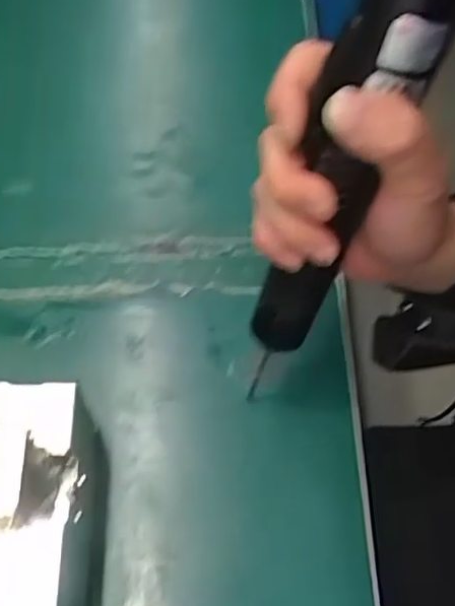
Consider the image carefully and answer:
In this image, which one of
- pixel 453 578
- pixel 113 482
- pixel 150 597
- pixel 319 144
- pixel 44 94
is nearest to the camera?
pixel 319 144

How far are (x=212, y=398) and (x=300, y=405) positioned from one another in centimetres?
6.0

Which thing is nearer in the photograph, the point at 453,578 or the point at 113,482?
the point at 113,482

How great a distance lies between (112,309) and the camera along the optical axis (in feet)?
1.47

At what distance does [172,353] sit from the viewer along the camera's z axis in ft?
1.42

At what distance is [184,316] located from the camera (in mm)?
447

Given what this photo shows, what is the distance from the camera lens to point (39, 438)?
31.4 cm

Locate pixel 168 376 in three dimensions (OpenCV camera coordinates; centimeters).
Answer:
(-4.2, 5.3, 42.4)

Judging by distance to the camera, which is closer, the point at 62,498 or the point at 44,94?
the point at 62,498

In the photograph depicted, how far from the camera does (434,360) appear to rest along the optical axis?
0.38 m

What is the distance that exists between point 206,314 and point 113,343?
7.0cm

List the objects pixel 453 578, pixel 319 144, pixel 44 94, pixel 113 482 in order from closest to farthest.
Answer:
pixel 319 144
pixel 113 482
pixel 453 578
pixel 44 94

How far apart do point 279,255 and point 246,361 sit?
13.2 centimetres

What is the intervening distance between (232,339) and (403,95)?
0.22 metres

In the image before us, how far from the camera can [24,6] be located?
27.29 inches

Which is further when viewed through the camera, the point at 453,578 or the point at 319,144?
the point at 453,578

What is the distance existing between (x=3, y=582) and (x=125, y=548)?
0.10 meters

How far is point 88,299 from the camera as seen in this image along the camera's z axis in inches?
17.71

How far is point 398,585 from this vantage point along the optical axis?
1.470ft

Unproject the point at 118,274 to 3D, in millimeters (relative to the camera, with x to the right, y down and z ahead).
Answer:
(-81, -18, 458)

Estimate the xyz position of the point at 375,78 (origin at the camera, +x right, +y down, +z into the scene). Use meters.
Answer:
(0.056, -0.083, 0.256)

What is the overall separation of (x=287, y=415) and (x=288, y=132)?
0.20 metres

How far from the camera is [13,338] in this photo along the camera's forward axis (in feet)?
1.43
